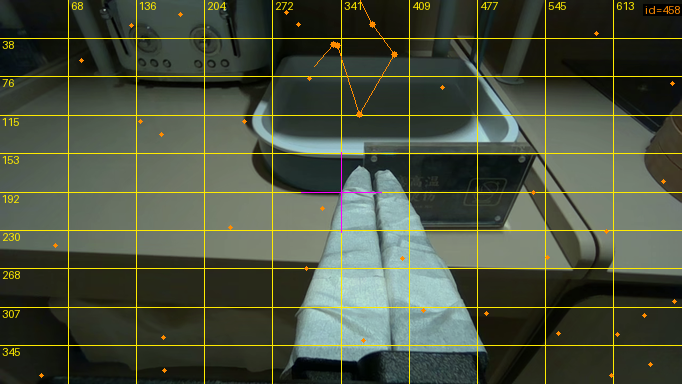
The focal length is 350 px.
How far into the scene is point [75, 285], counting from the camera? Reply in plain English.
The z-distance from the camera to point [75, 285] is 14.7 inches.
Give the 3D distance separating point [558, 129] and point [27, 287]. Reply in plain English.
The vector from point [558, 129] to point [27, 287] has a length of 27.9 inches.
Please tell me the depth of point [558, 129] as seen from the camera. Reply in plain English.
Point [558, 129] has a depth from the camera of 19.9 inches.
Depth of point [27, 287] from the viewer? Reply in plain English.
Point [27, 287] appears at a camera distance of 15.0 inches.
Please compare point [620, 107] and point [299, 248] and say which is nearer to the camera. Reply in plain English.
From the camera's viewpoint, the closer of point [620, 107] and point [299, 248] is point [299, 248].
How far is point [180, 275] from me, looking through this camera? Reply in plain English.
From where the picture was taken, point [180, 275] is about 13.9 inches away.
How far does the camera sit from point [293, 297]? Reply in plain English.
In this image, the depth of point [293, 297] is roughly 14.3 inches.
